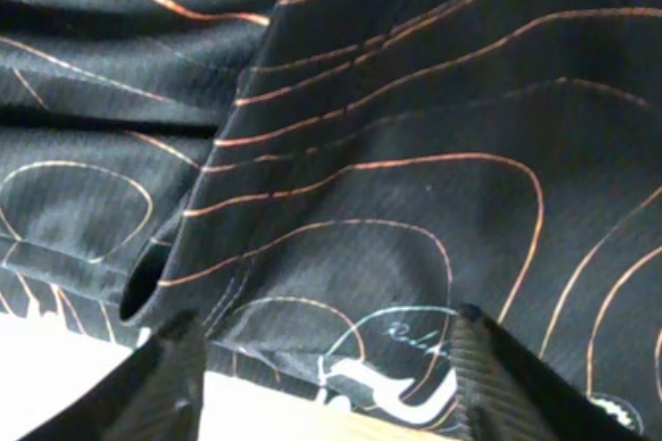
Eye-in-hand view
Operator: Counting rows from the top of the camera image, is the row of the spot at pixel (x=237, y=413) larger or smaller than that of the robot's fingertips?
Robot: larger
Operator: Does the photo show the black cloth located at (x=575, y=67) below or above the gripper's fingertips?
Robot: above
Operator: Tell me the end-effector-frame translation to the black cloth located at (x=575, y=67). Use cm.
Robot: right 5.3 centimeters; up 4.4 centimeters; forward 3.7 centimeters
